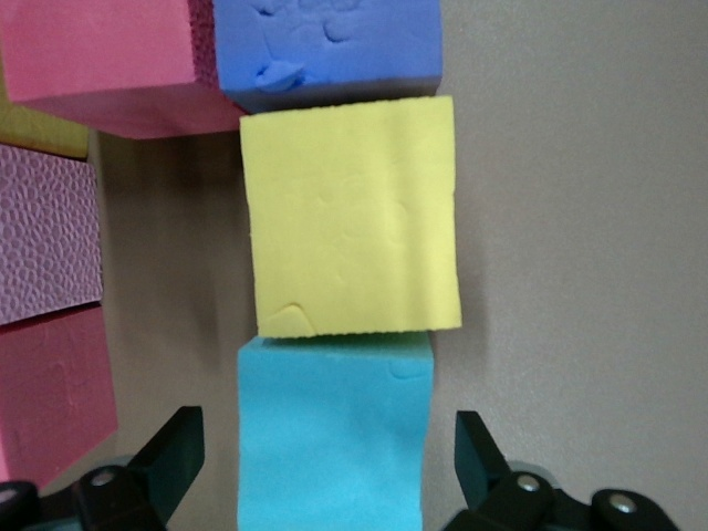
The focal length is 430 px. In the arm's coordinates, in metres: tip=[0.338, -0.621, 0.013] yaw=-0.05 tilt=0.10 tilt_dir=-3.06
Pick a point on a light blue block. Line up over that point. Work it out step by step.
Light blue block: at (335, 408)
Going straight down, the gripper lands at: (330, 432)
Error right in the picture ≈ 0.009 m
Error up in the picture ≈ 0.026 m
Picture right, in the arm's axes = (cos(yaw), sin(yaw)) = (cos(-0.05), sin(-0.05)) = (0.999, -0.050)
Picture up, in the arm's axes = (-sin(yaw), cos(yaw)) = (0.050, 0.999)
Move = error right × picture right + error up × picture up = 0.009 × (0.999, -0.050) + 0.026 × (0.050, 0.999) = (0.010, 0.026) m
Target = tip + move = (0.338, -0.621) + (0.010, 0.026) = (0.348, -0.595) m
Distance to move = √(0.010² + 0.026²) = 0.028 m
Lined up before the move (within 0.02 m)? 0.028 ≥ 0.02, so no
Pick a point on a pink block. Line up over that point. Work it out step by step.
Pink block: at (58, 404)
Going straight down, the gripper lands at: (330, 432)
Error right in the picture ≈ -0.103 m
Error up in the picture ≈ 0.013 m
Picture right, in the arm's axes = (cos(yaw), sin(yaw)) = (cos(-0.05), sin(-0.05)) = (0.999, -0.050)
Picture up, in the arm's axes = (-sin(yaw), cos(yaw)) = (0.050, 0.999)
Move = error right × picture right + error up × picture up = -0.103 × (0.999, -0.050) + 0.013 × (0.050, 0.999) = (-0.102, 0.018) m
Target = tip + move = (0.338, -0.621) + (-0.102, 0.018) = (0.236, -0.603) m
Distance to move = √((-0.102)² + 0.018²) = 0.104 m
Lined up before the move (within 0.02 m)? 0.104 ≥ 0.02, so no
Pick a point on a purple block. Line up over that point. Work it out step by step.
Purple block: at (50, 251)
Going straight down, the gripper lands at: (330, 432)
Error right in the picture ≈ -0.104 m
Error up in the picture ≈ 0.071 m
Picture right, in the arm's axes = (cos(yaw), sin(yaw)) = (cos(-0.05), sin(-0.05)) = (0.999, -0.050)
Picture up, in the arm's axes = (-sin(yaw), cos(yaw)) = (0.050, 0.999)
Move = error right × picture right + error up × picture up = -0.104 × (0.999, -0.050) + 0.071 × (0.050, 0.999) = (-0.100, 0.076) m
Target = tip + move = (0.338, -0.621) + (-0.100, 0.076) = (0.238, -0.545) m
Distance to move = √((-0.100)² + 0.076²) = 0.126 m
Lined up before the move (within 0.02 m)? 0.126 ≥ 0.02, so no
